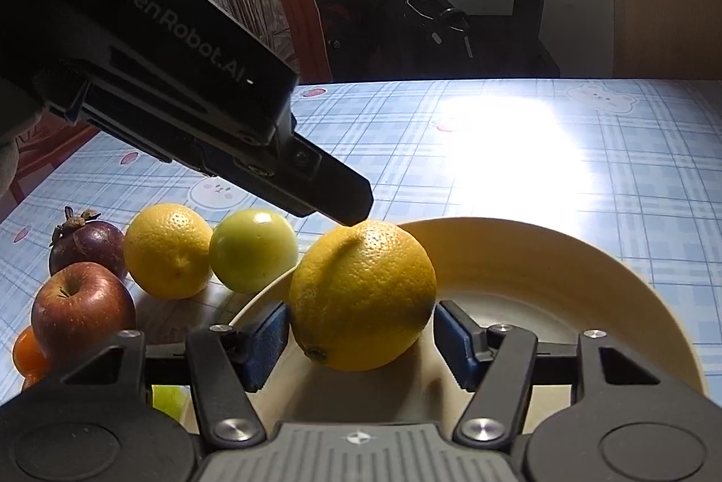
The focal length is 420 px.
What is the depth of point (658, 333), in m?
0.12
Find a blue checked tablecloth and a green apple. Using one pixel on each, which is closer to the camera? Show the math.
Blue checked tablecloth: pixel (587, 170), depth ~ 24.2 cm
Green apple: pixel (251, 250), depth ~ 20.6 cm
Compare the depths: 20.6 < 24.2
Answer: green apple
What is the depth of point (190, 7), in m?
0.07
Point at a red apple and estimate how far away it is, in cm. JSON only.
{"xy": [79, 306], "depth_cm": 17.1}
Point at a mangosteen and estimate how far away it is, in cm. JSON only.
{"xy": [85, 241], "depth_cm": 22.2}
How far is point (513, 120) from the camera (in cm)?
30.7
